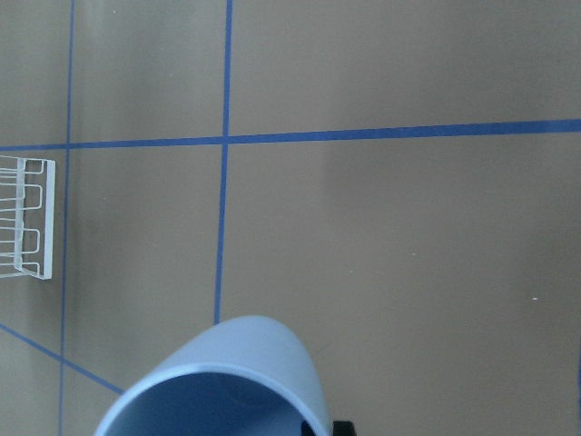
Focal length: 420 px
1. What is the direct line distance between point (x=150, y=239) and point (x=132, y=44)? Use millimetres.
Approximately 306 mm.
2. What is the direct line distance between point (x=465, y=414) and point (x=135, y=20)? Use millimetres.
Approximately 681 mm.
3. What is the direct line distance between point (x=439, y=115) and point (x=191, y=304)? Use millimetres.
Approximately 397 mm.
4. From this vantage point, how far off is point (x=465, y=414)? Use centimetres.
Estimated at 37.3 cm.
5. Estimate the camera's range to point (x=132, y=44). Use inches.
It's 25.6 in away.
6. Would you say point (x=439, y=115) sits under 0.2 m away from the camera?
Nope
